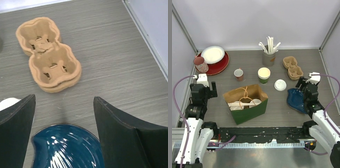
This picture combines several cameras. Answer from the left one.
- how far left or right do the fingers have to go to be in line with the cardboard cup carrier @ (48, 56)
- 4 centimeters to the left
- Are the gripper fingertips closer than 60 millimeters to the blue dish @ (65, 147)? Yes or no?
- no
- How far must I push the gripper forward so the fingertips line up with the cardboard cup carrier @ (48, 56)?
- 18 centimeters
